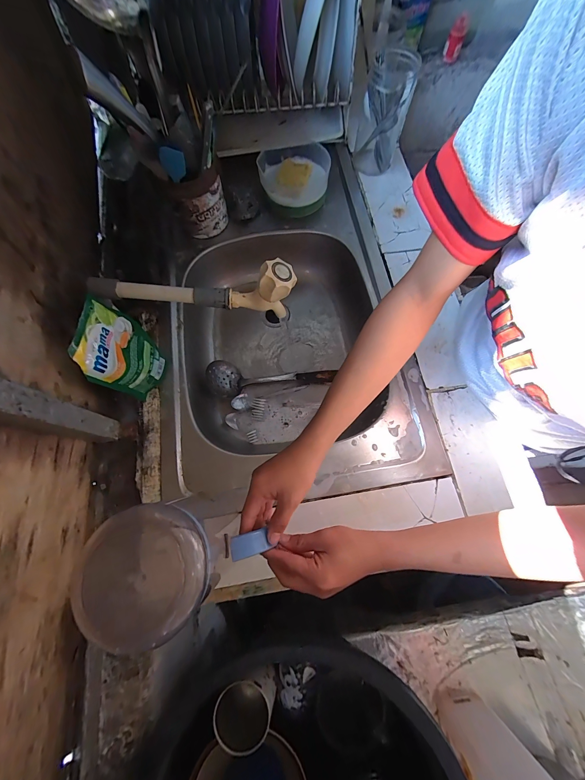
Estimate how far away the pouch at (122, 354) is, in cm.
43.2
